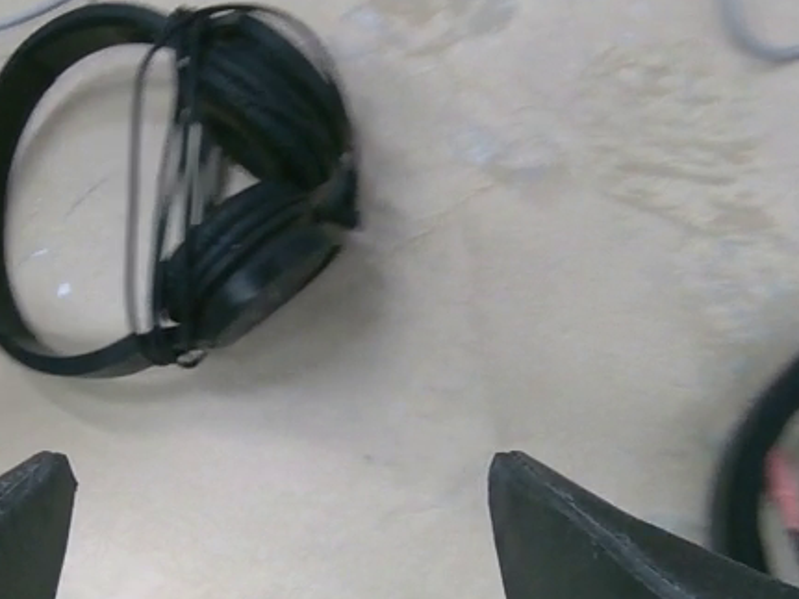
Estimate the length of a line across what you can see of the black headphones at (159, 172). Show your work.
True span ≈ 13.9 cm
Endpoints: (159, 12), (159, 364)
Span in the image = 364 - 12 = 352 px
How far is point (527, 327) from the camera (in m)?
0.309
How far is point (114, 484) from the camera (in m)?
0.336
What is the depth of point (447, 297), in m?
0.317
